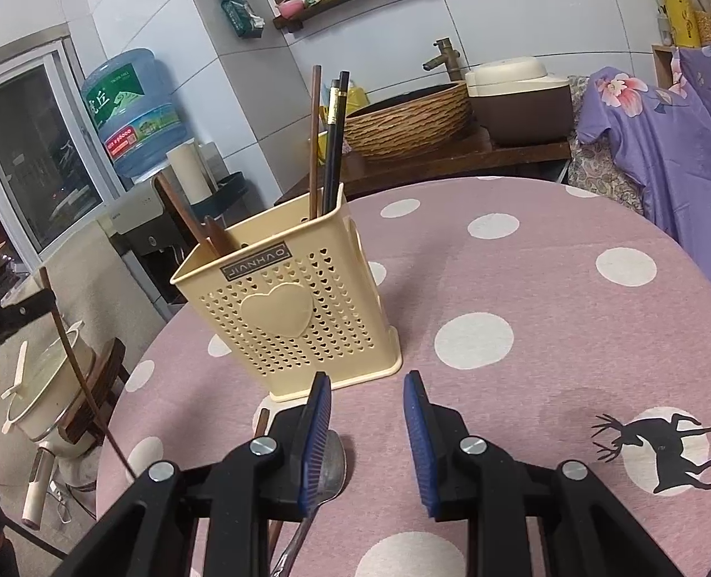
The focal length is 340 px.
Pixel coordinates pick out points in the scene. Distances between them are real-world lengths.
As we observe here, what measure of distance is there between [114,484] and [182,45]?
43.27 inches

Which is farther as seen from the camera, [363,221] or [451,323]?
[363,221]

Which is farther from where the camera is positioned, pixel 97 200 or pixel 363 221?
pixel 97 200

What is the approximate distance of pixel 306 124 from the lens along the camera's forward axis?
111.8cm

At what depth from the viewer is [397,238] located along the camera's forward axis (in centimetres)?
48.9

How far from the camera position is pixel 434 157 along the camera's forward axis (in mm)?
747

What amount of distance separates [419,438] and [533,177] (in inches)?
30.16

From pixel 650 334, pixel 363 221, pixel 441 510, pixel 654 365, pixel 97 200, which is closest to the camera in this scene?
pixel 441 510

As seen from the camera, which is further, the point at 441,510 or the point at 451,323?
the point at 451,323

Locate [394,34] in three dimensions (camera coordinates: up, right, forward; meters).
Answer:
(0.858, 0.122, 0.912)

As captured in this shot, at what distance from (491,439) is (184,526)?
205 millimetres

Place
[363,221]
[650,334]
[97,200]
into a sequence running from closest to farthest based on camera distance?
1. [650,334]
2. [363,221]
3. [97,200]

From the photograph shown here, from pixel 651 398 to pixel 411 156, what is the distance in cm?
75.1

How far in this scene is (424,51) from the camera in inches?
36.34

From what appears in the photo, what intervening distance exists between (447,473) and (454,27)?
121.2 centimetres

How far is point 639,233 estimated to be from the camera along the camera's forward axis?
0.968 feet

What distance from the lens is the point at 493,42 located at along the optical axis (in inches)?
32.51

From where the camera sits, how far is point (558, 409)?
0.20 metres

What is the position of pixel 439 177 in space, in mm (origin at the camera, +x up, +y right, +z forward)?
(261, 195, 755)

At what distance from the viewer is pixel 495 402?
0.23m

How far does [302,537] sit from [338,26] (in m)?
1.33

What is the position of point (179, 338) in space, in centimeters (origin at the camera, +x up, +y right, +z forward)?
(-8.0, -28.7, 50.1)

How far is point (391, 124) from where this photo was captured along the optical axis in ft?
2.41
